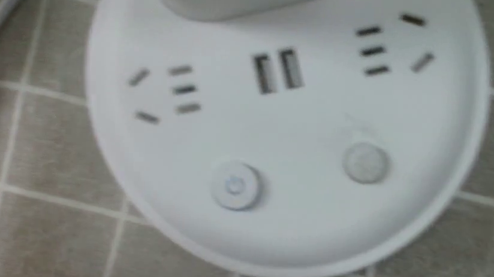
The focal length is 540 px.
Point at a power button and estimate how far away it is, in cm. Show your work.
Position in the image: (234, 175)
Endpoints: (212, 183), (260, 188)
Apparent span = sqrt((260 - 212)^2 + (188 - 183)^2) = 48 px
Actual span: about 1.6 cm
Depth = focal length * actual span / apparent span = 540 * 1.6 / 48 = 18.0 cm
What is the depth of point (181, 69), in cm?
17.9
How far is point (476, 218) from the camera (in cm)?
19.7
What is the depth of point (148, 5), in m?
0.18
